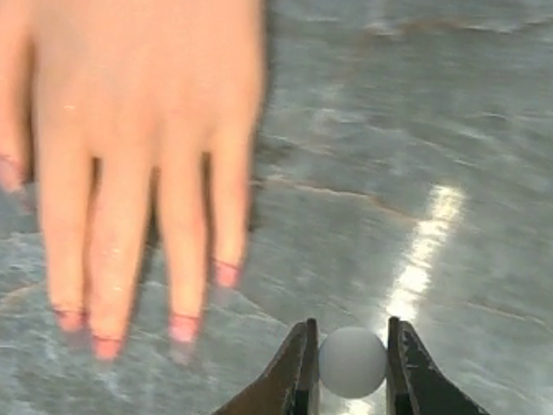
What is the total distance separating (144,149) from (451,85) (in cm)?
11.3

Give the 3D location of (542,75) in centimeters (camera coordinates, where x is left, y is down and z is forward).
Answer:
(-10.1, -5.0, 23.8)

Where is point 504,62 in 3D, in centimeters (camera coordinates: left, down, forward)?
(-8.5, -5.5, 23.8)

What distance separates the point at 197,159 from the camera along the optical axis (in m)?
0.222

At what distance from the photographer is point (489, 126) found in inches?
9.54

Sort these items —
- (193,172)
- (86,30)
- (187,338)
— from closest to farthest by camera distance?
(86,30)
(193,172)
(187,338)

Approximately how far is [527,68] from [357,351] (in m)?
0.160

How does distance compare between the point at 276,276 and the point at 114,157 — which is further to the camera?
the point at 276,276

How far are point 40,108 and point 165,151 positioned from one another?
0.039 metres

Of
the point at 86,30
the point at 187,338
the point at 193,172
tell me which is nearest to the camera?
the point at 86,30

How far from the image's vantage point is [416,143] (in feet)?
0.799

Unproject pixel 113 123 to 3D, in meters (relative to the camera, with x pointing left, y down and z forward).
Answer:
(0.049, -0.025, 0.209)

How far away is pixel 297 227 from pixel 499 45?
10.2 cm

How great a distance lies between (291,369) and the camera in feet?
0.365

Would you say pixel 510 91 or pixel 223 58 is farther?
pixel 510 91

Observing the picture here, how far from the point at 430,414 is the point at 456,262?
0.171m

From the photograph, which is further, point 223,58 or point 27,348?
point 27,348

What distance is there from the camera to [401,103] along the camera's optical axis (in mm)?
241

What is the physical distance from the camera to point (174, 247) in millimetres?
232

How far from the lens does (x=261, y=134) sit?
0.797ft

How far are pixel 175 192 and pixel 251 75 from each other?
46mm

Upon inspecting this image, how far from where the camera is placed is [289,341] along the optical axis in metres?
0.130

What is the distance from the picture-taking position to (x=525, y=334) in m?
0.259
